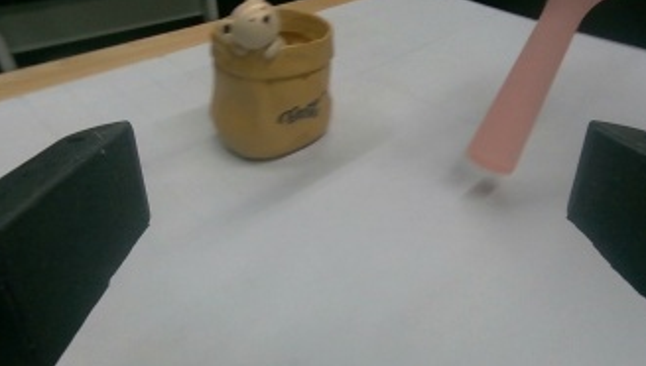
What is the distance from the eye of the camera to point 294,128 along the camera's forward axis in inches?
11.03

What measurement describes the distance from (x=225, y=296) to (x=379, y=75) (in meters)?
0.262

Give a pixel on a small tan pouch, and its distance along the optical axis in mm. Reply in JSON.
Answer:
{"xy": [272, 99], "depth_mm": 259}

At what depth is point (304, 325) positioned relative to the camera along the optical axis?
0.197m

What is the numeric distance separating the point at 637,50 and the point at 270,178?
0.463 m

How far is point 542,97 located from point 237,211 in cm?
18.2

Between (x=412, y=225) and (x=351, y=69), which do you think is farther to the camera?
(x=351, y=69)

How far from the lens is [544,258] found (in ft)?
0.753

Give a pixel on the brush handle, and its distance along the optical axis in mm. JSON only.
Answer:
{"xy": [524, 75], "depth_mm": 223}

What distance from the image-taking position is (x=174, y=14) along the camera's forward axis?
174.3 cm

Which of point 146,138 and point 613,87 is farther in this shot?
point 613,87

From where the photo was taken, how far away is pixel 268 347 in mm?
188

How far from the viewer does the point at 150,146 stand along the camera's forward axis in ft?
0.978

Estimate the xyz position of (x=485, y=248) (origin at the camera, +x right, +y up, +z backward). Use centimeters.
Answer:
(9.0, -3.6, -23.4)

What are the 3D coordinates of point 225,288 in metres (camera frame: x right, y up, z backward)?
(-0.047, -0.051, -0.211)

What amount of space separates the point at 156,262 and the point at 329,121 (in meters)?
0.153

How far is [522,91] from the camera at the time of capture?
22.6cm

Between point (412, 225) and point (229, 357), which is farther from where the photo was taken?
point (412, 225)

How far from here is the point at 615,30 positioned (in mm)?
535
